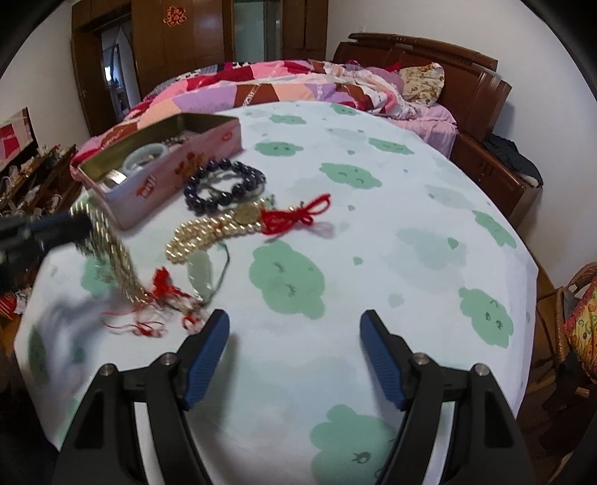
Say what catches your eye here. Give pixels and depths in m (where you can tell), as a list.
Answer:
- dark bead bracelet (224, 187)
- jade pendant (202, 274): 0.153 m
- wicker chair (561, 323)
- strand (112, 254)
- patchwork quilt (261, 86): 0.759 m

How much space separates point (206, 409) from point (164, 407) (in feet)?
0.18

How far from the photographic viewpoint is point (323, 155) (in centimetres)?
26.8

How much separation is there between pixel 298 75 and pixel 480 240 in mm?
1167

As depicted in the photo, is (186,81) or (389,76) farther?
(389,76)

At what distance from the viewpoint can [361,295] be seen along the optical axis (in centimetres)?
14.1

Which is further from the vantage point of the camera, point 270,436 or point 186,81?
point 186,81

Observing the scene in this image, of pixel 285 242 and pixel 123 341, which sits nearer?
pixel 123 341

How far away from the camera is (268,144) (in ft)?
0.96

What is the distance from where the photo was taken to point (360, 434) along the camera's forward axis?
8.2 centimetres

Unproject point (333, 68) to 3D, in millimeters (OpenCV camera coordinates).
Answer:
(282, -1268, 1148)

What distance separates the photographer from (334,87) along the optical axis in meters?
0.87

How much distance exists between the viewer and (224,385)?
0.10 meters

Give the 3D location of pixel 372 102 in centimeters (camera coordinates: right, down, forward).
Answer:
(38.9, -72.6, 86.5)

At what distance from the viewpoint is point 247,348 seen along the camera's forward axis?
0.12m

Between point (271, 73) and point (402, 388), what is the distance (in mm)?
1280

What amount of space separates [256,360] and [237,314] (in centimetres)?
3.2

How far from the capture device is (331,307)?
136 millimetres
